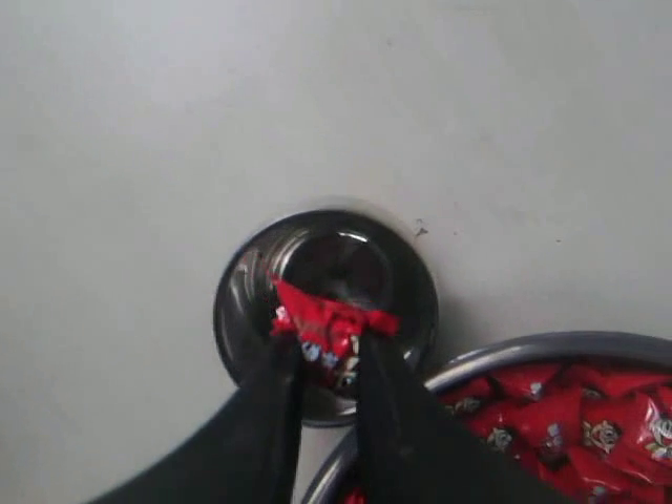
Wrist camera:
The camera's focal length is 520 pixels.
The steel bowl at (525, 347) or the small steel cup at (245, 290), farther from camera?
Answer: the steel bowl
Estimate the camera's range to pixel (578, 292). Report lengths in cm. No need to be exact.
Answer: 23 cm
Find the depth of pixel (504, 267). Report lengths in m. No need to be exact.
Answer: 0.23 m
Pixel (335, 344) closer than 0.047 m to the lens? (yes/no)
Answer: no
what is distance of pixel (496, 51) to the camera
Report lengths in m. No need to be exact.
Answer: 0.22 m
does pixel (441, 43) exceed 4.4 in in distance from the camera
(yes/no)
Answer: yes
